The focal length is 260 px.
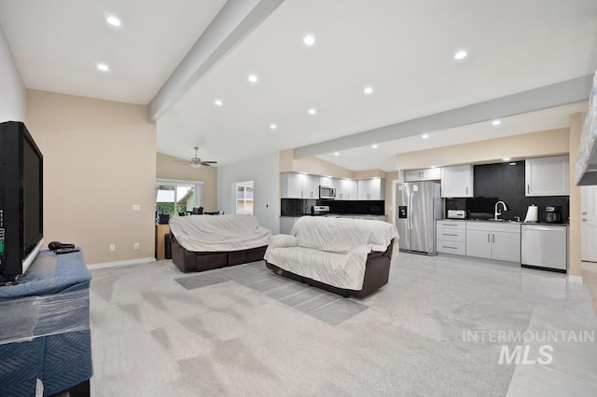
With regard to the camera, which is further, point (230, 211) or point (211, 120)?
point (230, 211)

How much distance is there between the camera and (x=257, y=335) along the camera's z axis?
2283 mm

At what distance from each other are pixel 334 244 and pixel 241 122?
3426mm

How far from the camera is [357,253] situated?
3.13 metres

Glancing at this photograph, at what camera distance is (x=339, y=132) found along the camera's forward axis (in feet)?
19.2

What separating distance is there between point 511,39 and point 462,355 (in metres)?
2.96

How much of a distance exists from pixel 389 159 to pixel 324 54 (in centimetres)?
460

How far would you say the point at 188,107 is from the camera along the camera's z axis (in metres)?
5.19

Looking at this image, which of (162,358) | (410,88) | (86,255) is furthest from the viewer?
(86,255)

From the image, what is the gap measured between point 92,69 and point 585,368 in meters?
5.99

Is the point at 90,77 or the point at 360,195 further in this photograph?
the point at 360,195

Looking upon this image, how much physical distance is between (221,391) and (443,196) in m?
5.90

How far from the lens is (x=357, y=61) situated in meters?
3.19

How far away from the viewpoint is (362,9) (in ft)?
7.86

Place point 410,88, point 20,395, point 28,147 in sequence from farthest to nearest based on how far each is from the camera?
point 410,88 > point 28,147 > point 20,395

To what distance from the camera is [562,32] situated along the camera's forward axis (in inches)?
98.0

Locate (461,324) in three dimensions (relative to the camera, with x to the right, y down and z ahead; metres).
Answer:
(1.55, 1.21, 2.51)

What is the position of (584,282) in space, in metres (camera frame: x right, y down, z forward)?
(4.23, 1.25, 3.89)

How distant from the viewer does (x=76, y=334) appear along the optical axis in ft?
4.18

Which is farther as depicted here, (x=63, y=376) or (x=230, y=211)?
(x=230, y=211)

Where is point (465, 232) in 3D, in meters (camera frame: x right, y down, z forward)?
(3.50, 0.71, 5.50)

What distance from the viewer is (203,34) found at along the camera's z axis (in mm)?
2947

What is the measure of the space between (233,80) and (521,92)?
4052mm
